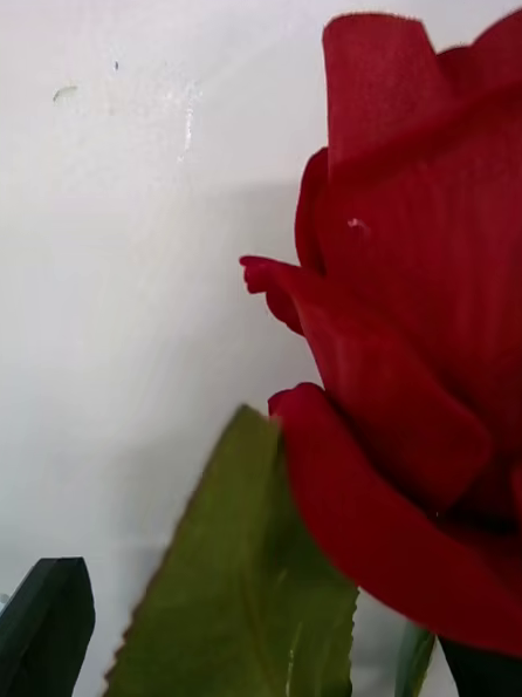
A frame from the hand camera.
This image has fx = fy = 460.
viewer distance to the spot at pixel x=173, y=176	10.5 cm
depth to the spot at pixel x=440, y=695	10.8 cm
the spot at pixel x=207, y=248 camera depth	10.5 cm
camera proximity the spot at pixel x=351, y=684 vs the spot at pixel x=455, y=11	the spot at pixel x=455, y=11
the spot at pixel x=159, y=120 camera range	10.4 cm
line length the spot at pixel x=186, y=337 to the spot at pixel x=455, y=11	8.8 cm
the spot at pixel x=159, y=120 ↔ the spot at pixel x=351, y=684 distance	14.1 cm
